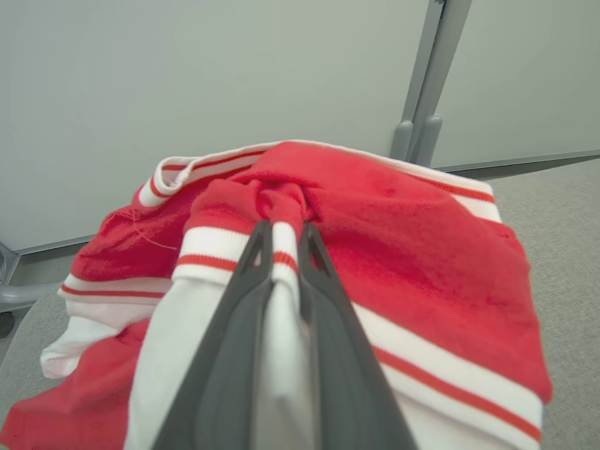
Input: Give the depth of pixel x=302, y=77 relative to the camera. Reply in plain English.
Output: About 53.4cm.
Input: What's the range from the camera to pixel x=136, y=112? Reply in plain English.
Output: 50.9cm from the camera.
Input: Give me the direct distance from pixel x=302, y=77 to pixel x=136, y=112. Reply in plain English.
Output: Roughly 30.2cm in a straight line.
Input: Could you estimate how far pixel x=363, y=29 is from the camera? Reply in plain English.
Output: Looks like 49.6cm.
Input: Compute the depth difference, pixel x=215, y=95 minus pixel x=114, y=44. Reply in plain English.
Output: 9.8cm behind.
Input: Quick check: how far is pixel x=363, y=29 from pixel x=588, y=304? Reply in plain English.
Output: Looks like 47.5cm.
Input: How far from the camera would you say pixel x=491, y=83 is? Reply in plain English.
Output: I'd say 62.9cm.
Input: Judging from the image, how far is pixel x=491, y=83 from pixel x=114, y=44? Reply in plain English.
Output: roughly 70.3cm
